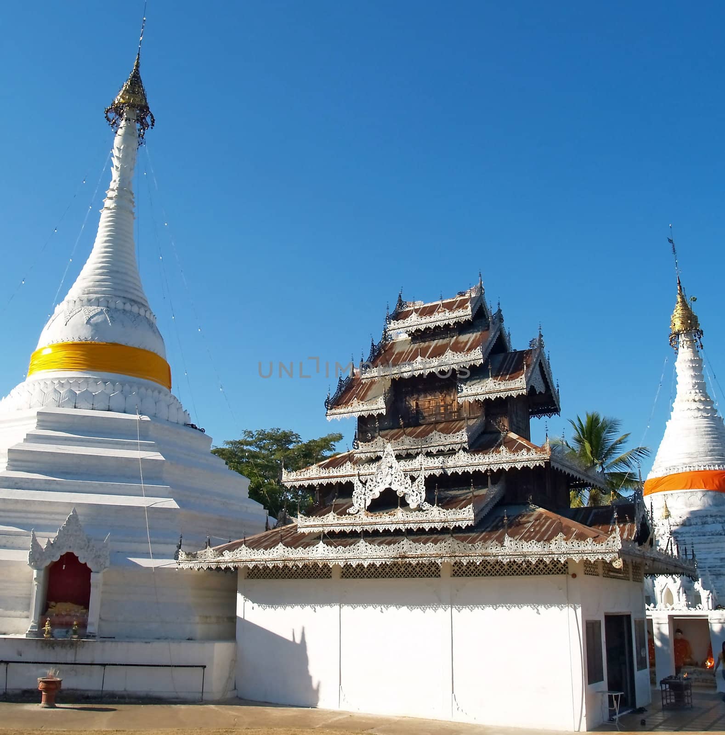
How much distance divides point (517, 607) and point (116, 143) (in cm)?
2656

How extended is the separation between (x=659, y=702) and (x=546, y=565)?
318 inches

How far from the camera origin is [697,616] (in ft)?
92.5

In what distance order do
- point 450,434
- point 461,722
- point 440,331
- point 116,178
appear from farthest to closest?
point 116,178, point 440,331, point 450,434, point 461,722

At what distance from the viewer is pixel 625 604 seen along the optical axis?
20.3 metres

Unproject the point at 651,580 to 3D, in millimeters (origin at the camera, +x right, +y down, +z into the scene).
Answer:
(13212, 9749, 33344)

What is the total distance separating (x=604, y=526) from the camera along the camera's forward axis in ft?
65.3

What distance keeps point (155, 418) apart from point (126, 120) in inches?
588

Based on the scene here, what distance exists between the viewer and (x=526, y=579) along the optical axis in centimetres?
1738

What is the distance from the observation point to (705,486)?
3484 centimetres

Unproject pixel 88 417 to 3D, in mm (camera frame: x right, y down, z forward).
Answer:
(-9427, 1715, 25109)

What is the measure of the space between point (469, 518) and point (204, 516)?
32.4ft

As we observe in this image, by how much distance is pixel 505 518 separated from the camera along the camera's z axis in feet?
59.7

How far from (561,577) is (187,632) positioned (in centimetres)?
1097

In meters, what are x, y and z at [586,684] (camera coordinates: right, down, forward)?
(5.06, 7.16, 16.47)

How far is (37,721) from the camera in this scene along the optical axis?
53.1ft

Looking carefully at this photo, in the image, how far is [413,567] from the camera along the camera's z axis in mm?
18688

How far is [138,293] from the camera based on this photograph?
30.1 metres

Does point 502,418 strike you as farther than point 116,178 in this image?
No

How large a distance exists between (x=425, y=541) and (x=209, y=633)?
7.76 m

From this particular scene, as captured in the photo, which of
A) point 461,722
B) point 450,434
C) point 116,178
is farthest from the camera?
point 116,178

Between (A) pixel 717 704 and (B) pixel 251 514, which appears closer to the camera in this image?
(A) pixel 717 704

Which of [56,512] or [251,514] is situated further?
[251,514]
